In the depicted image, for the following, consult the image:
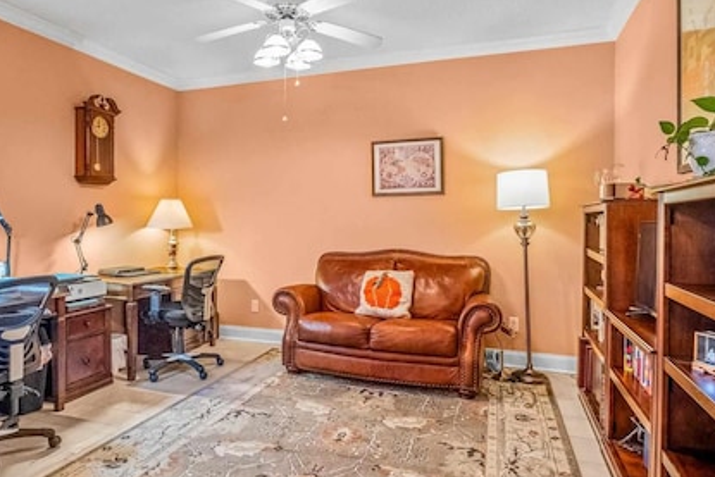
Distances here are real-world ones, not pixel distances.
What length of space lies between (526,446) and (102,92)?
418 cm

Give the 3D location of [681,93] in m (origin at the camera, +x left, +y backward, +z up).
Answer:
(-1.54, -2.41, 0.70)

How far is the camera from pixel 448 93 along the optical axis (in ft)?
13.9

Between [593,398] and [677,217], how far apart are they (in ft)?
6.60

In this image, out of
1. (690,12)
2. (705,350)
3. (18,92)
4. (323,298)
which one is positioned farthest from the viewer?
(323,298)

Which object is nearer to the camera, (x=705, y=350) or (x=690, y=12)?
(x=705, y=350)

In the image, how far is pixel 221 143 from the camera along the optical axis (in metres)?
4.91

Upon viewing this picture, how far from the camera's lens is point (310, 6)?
2486 millimetres

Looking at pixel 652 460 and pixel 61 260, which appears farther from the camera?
pixel 61 260

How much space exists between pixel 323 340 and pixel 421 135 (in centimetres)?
199

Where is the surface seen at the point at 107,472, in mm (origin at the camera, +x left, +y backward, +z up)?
(1212, -2283, -1129)

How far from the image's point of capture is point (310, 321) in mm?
3757

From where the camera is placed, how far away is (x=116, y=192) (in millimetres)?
4231

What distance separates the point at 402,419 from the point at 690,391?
6.04 feet

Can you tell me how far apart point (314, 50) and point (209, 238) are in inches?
109

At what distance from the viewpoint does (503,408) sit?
3.23 meters

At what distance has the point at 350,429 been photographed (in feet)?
9.41

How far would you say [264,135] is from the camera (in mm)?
4766

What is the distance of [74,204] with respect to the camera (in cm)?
379

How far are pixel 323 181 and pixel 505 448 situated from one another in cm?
279

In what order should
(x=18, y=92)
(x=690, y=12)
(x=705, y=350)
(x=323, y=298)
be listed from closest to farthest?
(x=705, y=350) < (x=690, y=12) < (x=18, y=92) < (x=323, y=298)

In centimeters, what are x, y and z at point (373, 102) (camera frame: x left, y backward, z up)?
(-13, -443, 126)

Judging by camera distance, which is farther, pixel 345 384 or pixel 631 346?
pixel 345 384
